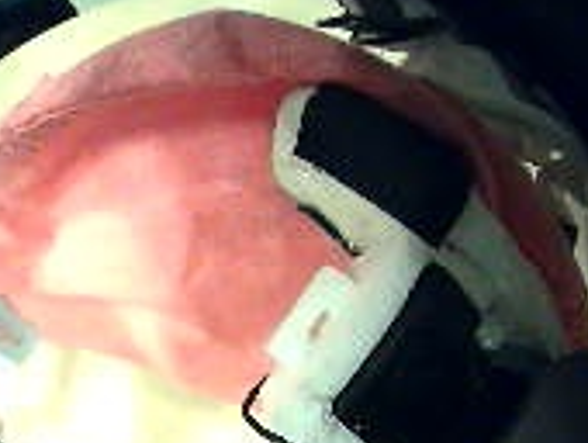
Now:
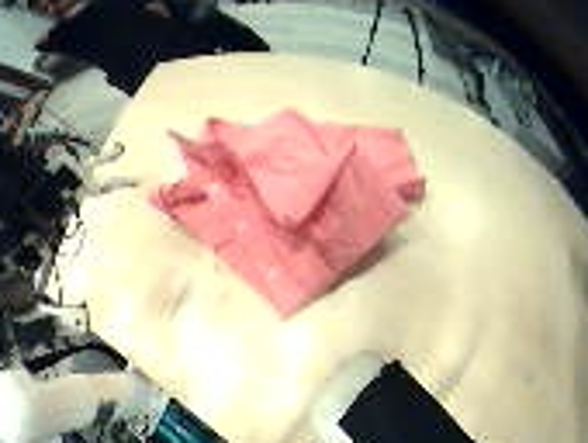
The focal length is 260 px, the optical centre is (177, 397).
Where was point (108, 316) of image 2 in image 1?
out of view
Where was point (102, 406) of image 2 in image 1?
out of view
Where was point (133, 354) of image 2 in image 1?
out of view
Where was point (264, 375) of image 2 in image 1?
out of view
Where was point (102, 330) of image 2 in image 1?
out of view
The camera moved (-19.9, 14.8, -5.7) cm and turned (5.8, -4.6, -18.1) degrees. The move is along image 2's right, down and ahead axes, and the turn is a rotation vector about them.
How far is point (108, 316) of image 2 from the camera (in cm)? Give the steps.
Same point in image 1: out of view, so can't triangulate
Depth by eye ~ 55.1 cm
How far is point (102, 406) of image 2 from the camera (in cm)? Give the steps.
Same point in image 1: out of view, so can't triangulate
Depth by eye ~ 43.6 cm
